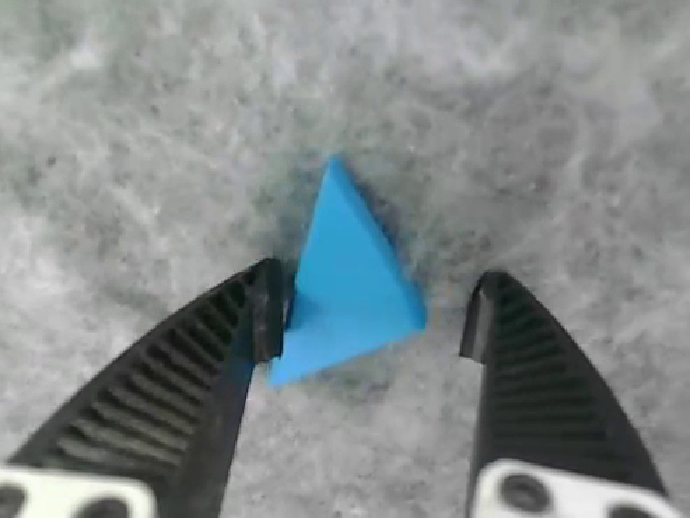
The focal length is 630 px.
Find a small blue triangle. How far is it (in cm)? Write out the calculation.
Location: (349, 282)
Opposite edges: (298, 269), (424, 304)
Span in pixels = √((424 - 298)² + (304 - 269)²) = 131 px
Real span ≈ 2.5 cm
Distance = focal length × real span / span in pixels = 630 × 2.5 / 131 = 12.0 cm
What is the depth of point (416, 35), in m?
0.10
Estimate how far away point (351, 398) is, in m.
0.13
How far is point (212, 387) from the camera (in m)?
0.09
